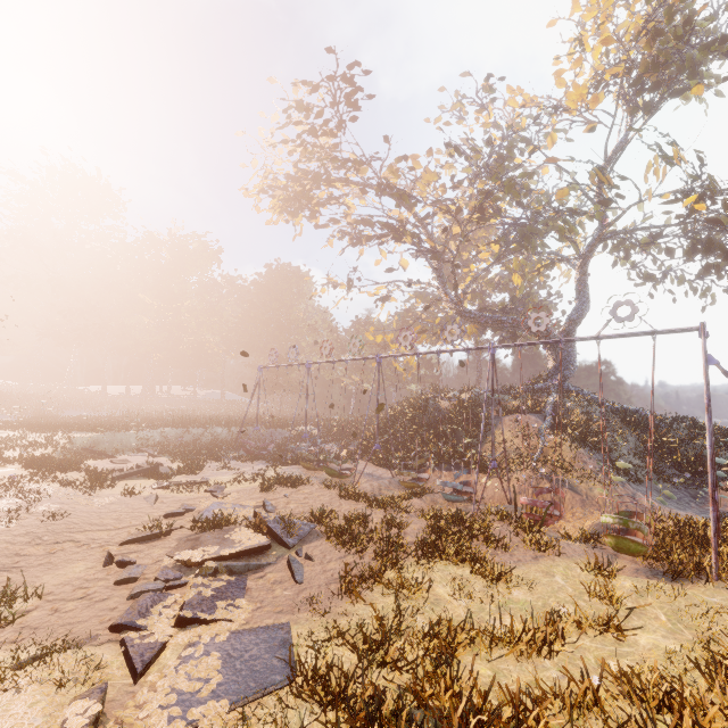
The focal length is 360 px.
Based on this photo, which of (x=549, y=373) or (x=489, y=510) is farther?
(x=549, y=373)

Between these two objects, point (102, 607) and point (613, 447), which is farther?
point (613, 447)

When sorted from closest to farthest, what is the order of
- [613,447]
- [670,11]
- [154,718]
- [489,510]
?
[154,718] < [489,510] < [613,447] < [670,11]

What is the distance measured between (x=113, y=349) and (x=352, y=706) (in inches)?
3152

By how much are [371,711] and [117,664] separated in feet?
12.4

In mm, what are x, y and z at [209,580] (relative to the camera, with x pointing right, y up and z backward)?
(-3134, -4407, -7402)

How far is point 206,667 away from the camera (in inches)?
204

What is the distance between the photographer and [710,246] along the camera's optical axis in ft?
83.8

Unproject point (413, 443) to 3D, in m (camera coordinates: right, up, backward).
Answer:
(3.10, -4.95, -22.78)

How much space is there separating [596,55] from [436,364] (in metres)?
41.1

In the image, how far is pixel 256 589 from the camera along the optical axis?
7.37m

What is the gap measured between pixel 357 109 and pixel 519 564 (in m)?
24.5

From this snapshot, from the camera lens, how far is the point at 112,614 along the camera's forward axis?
21.0 ft

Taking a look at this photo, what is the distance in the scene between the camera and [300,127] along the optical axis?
26938mm

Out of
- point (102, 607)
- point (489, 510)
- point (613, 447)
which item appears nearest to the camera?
point (102, 607)

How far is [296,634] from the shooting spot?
6.02 metres

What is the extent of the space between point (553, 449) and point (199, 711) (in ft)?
59.1

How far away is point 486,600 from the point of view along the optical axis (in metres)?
7.25

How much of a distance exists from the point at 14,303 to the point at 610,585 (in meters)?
101

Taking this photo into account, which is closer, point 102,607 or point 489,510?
point 102,607

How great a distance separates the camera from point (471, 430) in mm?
21422

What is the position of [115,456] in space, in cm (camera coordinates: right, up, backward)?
(-1484, -554, -2173)

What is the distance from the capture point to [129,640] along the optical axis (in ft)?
18.4
